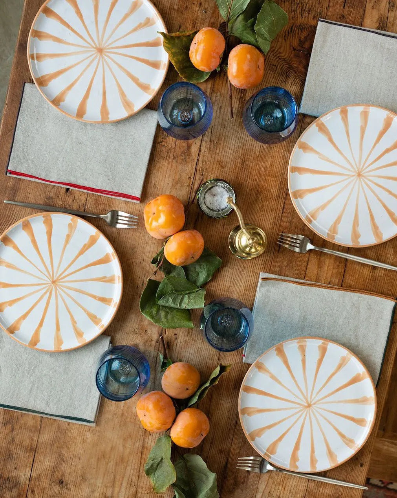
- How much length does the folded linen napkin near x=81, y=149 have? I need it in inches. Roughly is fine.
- 8 inches.
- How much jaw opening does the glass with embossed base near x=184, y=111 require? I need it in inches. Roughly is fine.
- 3 inches.
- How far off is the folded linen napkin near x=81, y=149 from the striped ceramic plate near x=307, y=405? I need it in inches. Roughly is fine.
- 21 inches.
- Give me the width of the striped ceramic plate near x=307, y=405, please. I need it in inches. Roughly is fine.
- 8 inches.
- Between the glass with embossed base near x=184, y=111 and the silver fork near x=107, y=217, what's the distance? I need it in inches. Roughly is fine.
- 8 inches.
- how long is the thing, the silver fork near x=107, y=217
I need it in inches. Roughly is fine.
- 8 inches.
